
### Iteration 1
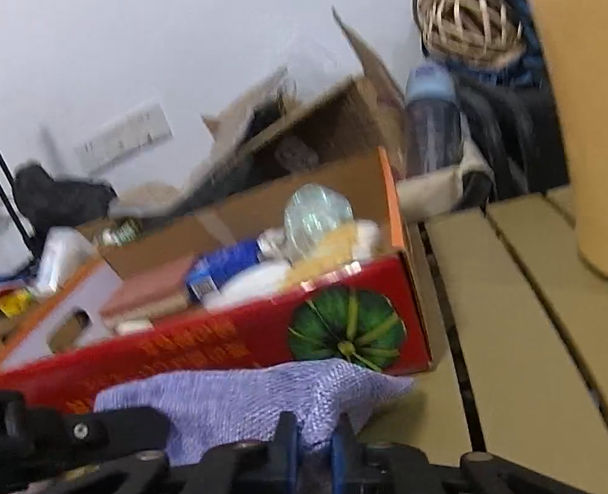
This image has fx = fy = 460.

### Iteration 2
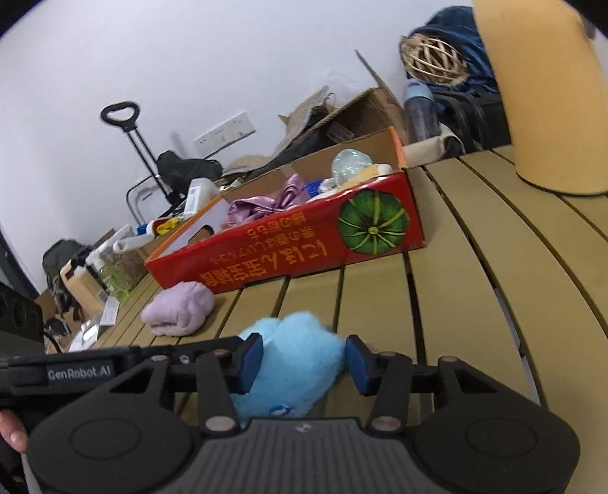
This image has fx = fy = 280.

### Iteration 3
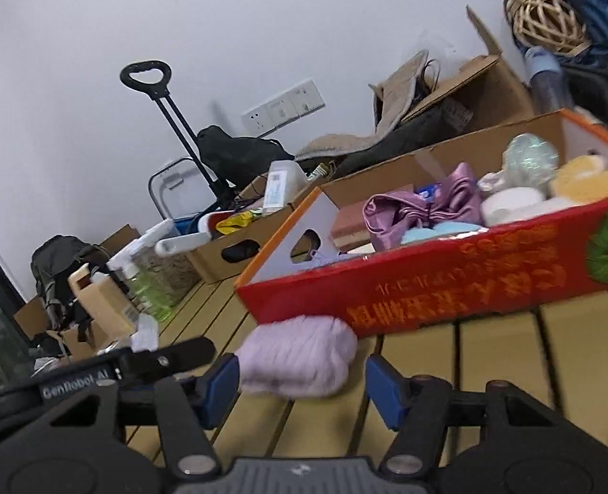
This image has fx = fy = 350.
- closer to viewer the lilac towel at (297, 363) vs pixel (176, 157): The lilac towel at (297, 363).
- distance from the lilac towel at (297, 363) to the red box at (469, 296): 0.12 meters.
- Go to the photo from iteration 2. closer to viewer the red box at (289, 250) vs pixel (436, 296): Pixel (436, 296).
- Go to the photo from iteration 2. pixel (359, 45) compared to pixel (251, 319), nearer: Pixel (251, 319).
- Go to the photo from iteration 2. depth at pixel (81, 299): 0.52 meters.
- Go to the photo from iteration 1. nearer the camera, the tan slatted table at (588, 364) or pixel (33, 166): The tan slatted table at (588, 364).
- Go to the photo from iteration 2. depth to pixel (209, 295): 0.28 meters.
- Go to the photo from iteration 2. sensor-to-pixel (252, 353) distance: 0.12 meters.
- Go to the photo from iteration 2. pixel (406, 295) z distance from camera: 0.19 meters.
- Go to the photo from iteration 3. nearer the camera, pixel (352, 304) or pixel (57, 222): Pixel (352, 304).
